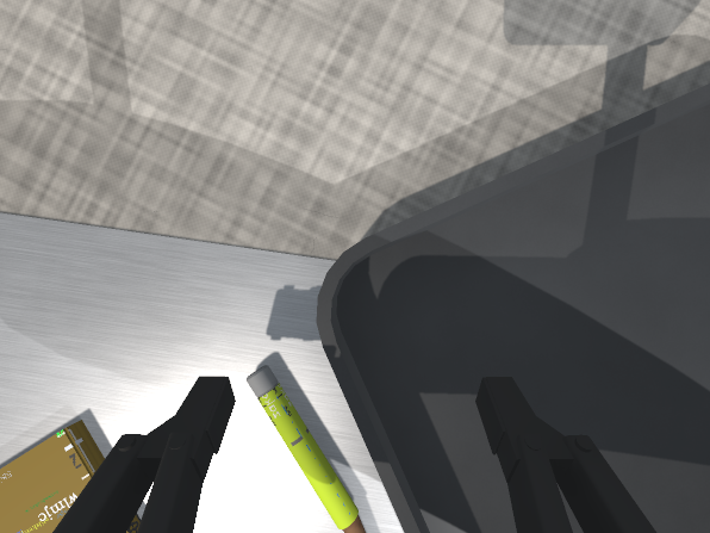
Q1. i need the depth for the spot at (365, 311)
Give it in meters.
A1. 0.163 m, roughly.

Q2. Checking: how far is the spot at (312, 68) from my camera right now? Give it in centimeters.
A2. 17.2 cm, roughly.

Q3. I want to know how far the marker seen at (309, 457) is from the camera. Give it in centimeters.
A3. About 15.3 cm from the camera.

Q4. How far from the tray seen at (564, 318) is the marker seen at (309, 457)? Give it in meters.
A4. About 0.132 m, straight-line.

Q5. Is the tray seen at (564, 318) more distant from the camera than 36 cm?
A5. Nope.

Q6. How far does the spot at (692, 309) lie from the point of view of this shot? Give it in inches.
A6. It's roughly 6.3 in from the lens.

